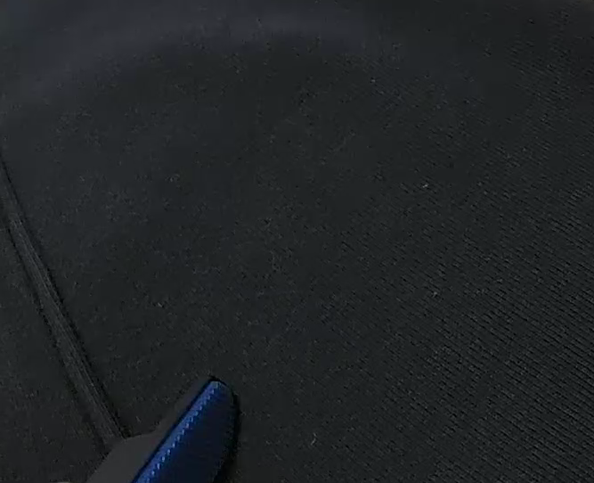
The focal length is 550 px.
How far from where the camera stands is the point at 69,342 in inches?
5.10

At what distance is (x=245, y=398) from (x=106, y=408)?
0.04 m

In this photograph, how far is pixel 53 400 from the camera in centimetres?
12.2

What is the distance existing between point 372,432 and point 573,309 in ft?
0.16

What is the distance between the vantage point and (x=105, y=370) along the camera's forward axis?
0.407 ft

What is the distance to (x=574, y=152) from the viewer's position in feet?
0.39

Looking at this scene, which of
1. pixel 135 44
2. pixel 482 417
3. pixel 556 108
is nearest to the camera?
pixel 482 417

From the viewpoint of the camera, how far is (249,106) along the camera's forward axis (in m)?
0.16

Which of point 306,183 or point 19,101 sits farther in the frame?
point 19,101

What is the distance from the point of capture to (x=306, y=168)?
0.14 m

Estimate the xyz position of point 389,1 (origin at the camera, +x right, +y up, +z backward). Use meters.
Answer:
(0.027, 0.079, -0.167)

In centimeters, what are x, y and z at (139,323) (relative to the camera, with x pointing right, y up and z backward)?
(-3.9, -1.9, -12.8)

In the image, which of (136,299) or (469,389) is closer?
(469,389)

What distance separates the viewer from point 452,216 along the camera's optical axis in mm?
121

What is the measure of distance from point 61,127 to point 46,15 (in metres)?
0.09

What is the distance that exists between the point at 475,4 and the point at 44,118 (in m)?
0.15

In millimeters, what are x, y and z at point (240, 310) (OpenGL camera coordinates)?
(-13, -15, -124)

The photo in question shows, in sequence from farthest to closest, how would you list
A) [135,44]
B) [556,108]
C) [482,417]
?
[135,44], [556,108], [482,417]

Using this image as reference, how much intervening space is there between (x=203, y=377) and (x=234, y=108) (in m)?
0.08

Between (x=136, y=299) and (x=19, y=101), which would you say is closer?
(x=136, y=299)

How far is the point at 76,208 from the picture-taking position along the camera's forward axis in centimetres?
15.4

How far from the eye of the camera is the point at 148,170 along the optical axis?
0.505 feet
